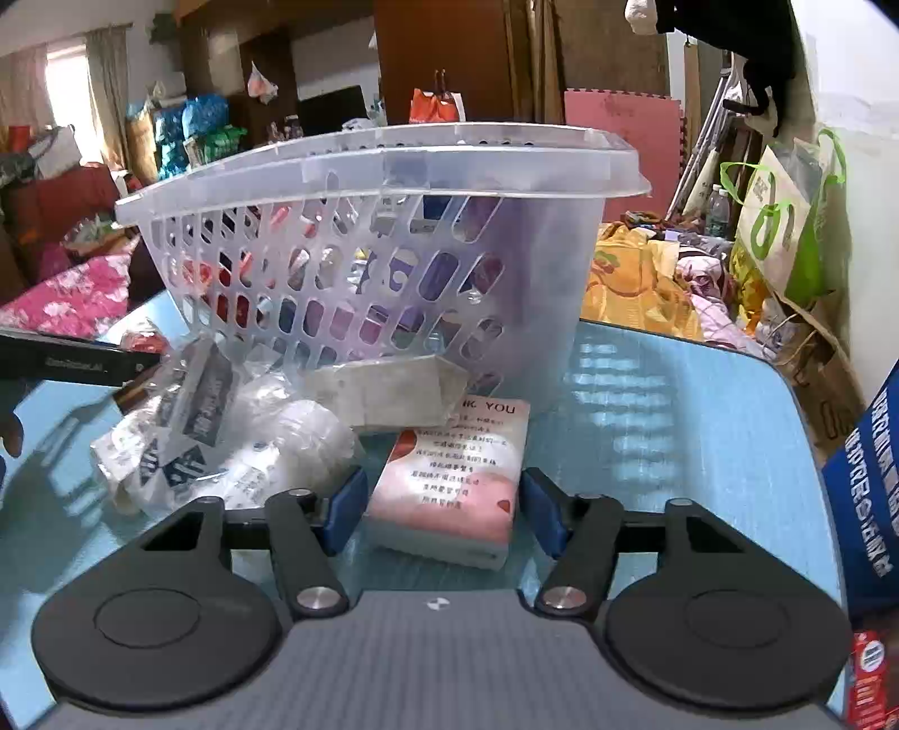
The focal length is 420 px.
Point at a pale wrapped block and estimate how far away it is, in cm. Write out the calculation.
Pixel: (386, 394)
Opposite edges: (310, 399), (466, 387)
Size in the image = √((466 − 310)² + (399 − 387)²) = 156 px
Actual size ≈ 6.5 cm
Distance = focal length × actual size ÷ size in the image = 420 × 6.5 ÷ 156 = 17.5 cm
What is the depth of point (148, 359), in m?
0.194
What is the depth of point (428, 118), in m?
2.036
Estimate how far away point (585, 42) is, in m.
1.854
